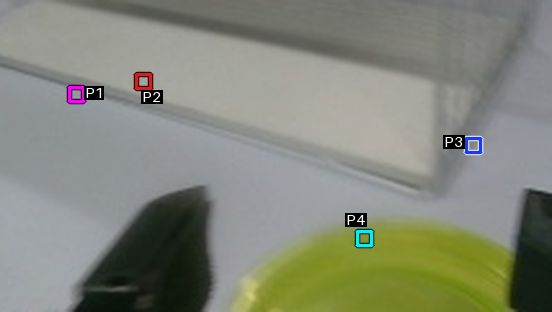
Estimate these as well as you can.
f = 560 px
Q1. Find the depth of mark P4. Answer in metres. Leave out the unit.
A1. 0.186

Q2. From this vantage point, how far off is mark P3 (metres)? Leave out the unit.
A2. 0.299

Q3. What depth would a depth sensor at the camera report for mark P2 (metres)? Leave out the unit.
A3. 0.380

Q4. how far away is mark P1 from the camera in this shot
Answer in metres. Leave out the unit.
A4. 0.408

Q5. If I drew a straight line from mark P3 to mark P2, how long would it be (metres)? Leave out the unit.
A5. 0.214

